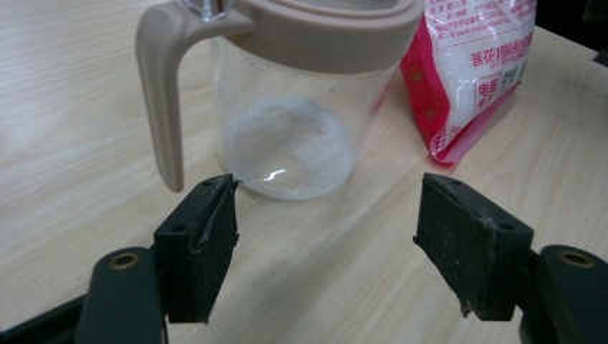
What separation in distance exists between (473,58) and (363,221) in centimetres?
13.0

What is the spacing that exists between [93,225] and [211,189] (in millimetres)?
81

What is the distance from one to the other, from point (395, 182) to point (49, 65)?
0.224 m

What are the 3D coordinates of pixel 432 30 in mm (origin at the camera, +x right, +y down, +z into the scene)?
(84, -92, 202)

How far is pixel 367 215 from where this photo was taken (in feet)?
0.529

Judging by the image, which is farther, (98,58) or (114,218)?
(98,58)

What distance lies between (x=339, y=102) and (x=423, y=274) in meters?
0.090

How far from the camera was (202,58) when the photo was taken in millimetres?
227

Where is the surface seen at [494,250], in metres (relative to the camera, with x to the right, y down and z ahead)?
(0.039, 0.016, 0.064)

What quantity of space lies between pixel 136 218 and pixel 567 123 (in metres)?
0.324

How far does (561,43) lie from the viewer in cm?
38.3

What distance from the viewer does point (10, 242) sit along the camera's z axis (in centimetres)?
12.2

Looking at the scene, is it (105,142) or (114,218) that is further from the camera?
(105,142)

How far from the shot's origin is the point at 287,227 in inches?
5.85

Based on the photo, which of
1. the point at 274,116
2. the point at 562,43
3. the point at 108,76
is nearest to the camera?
the point at 274,116

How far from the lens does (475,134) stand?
0.211 meters

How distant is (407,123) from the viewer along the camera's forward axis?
8.63 inches

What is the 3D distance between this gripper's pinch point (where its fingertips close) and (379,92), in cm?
4.5

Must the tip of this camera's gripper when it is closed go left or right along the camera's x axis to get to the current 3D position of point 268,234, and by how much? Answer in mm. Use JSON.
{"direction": "left", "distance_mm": 26}

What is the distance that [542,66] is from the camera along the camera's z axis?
0.326m

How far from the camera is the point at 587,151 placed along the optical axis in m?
0.237

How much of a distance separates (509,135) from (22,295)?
0.293 meters

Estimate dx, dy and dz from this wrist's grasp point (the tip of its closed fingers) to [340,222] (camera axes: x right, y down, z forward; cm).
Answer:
(0.9, 1.8, 4.2)

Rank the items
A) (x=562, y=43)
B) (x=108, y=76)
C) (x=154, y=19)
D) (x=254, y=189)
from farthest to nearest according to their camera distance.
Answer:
1. (x=562, y=43)
2. (x=108, y=76)
3. (x=254, y=189)
4. (x=154, y=19)

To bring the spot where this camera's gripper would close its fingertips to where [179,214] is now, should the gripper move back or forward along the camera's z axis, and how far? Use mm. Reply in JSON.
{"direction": "back", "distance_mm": 39}

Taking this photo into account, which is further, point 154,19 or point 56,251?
point 56,251

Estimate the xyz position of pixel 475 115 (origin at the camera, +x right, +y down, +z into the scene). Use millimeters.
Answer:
(108, -36, 196)
